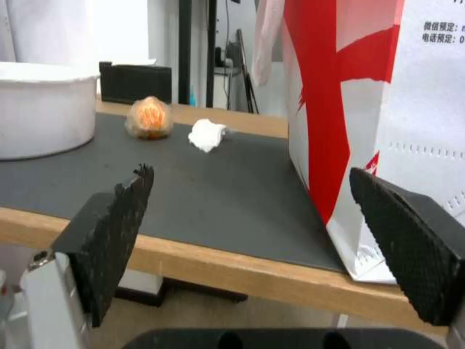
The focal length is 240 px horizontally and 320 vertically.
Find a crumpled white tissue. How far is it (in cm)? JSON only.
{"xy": [207, 134], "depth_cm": 49.7}
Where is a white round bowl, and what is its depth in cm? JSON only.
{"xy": [44, 109], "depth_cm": 34.3}
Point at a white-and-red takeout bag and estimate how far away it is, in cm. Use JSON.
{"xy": [388, 97], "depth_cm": 18.0}
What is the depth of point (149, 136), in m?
0.478
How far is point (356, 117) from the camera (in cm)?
19.6
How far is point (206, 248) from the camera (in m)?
0.230
